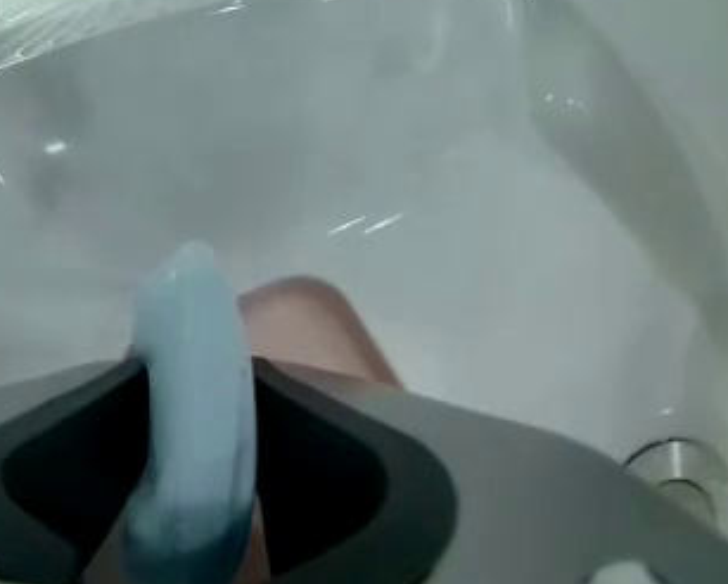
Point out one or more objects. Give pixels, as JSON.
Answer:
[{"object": "dish", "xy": [314, 333]}, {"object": "soap", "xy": [183, 392]}]

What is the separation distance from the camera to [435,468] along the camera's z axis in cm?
7.6

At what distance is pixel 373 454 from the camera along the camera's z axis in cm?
7.6

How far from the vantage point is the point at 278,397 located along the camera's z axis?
0.305ft

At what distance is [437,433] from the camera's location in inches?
3.32

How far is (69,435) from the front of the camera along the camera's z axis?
0.062 m

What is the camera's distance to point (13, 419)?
2.10 inches

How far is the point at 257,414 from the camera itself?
10.0 cm
